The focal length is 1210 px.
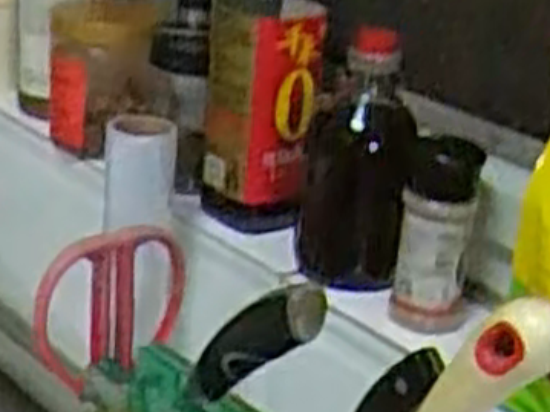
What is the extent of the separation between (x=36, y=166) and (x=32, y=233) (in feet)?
0.19

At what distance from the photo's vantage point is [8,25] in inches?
38.04

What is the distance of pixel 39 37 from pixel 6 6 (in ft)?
0.12

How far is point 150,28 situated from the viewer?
0.80 meters

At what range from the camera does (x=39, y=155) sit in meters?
0.90

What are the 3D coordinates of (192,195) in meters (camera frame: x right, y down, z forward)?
(-0.055, -0.007, 0.794)

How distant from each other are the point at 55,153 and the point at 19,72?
147 mm

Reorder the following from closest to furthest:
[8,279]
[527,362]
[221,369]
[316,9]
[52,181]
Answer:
[527,362], [221,369], [316,9], [52,181], [8,279]

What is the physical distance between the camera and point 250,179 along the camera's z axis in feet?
2.51

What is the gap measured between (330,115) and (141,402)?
0.20 meters

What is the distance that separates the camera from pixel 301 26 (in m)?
0.69

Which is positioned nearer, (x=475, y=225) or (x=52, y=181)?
(x=475, y=225)

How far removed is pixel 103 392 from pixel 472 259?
209 mm

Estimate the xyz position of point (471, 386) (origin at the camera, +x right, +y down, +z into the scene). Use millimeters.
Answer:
(71, 66, 444)

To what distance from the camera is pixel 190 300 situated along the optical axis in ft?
2.66

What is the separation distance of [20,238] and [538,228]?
0.50m

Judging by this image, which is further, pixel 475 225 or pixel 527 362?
pixel 475 225

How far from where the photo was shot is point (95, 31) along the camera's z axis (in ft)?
2.68

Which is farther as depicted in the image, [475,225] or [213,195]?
[213,195]

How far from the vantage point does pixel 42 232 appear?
91.3 centimetres

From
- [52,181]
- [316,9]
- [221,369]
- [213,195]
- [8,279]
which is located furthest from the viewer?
[8,279]

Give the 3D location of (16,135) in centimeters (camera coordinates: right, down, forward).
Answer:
(-20.1, -5.5, 92.4)

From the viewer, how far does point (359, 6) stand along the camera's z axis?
0.66 metres
